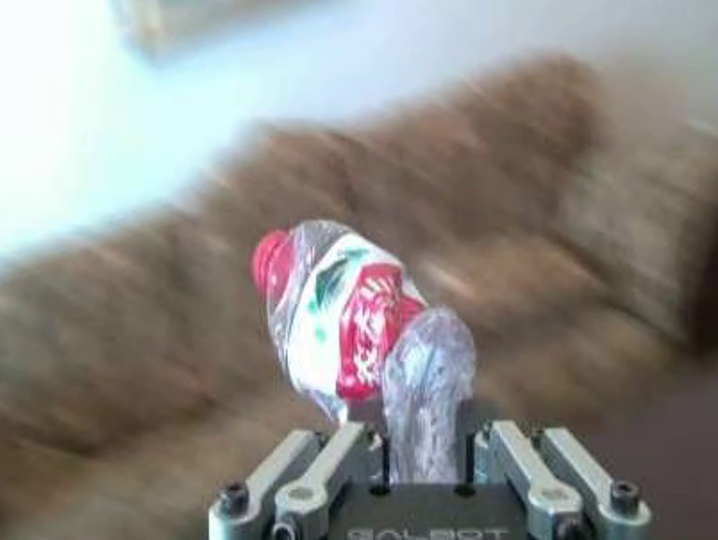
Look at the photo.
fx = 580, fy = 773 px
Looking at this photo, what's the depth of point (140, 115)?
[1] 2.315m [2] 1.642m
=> 2
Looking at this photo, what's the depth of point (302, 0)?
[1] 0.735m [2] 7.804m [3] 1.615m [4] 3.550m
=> 3
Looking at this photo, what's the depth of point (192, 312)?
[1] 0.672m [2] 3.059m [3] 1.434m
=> 3
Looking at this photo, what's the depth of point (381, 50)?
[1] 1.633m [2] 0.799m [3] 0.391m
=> 1
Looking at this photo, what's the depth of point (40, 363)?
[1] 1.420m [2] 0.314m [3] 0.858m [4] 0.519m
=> 1
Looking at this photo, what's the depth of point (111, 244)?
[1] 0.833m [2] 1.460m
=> 2
